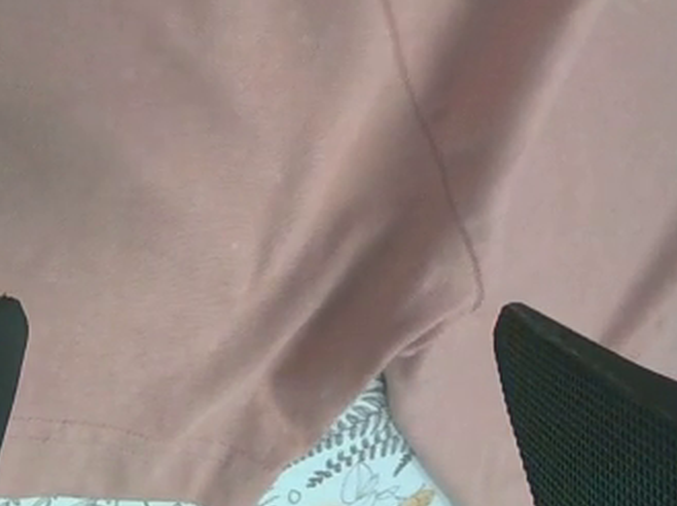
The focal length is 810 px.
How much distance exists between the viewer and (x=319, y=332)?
0.249 metres

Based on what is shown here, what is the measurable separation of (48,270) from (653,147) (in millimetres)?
212

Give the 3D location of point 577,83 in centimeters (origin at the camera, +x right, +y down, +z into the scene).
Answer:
(7.1, -5.1, 24.8)

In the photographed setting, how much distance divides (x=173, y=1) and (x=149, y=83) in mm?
18

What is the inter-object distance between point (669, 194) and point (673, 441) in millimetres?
249

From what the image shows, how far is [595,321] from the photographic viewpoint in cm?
34.6

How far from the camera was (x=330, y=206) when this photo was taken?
22.0cm

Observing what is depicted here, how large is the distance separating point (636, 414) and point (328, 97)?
0.121 meters

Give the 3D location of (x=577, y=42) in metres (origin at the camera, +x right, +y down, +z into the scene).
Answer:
(0.065, -0.058, 0.225)

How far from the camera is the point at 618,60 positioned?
0.829 feet

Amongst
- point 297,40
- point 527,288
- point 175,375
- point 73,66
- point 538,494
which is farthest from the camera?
point 527,288

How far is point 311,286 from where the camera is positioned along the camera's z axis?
23.5 cm

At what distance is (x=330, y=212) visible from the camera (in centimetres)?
22.2

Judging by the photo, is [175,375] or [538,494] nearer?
[538,494]

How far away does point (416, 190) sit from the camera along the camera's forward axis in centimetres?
23.5

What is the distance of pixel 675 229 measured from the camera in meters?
0.336

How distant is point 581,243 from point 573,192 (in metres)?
0.030

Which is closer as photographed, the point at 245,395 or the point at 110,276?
the point at 110,276

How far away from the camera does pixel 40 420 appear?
206 mm

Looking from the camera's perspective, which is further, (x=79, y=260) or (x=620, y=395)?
(x=79, y=260)

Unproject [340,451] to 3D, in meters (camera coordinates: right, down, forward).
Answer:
(0.000, 0.072, 0.298)

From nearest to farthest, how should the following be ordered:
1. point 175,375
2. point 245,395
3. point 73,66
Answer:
point 73,66, point 175,375, point 245,395

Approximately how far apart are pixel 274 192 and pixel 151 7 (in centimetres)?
6.2
